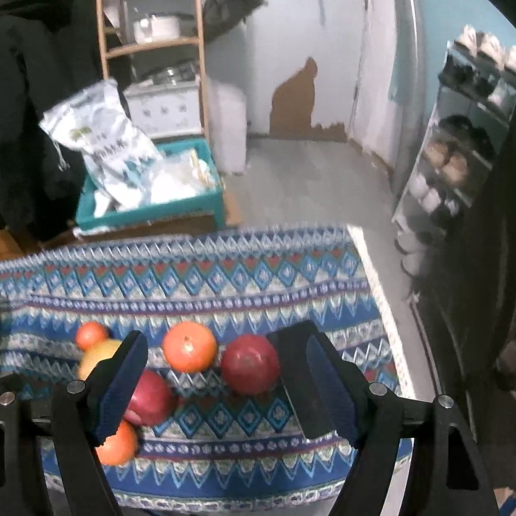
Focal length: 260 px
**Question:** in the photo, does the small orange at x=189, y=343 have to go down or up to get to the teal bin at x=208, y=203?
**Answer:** up

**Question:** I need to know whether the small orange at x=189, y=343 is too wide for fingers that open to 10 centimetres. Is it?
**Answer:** no

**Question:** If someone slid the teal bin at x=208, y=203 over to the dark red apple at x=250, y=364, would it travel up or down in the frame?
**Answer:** down

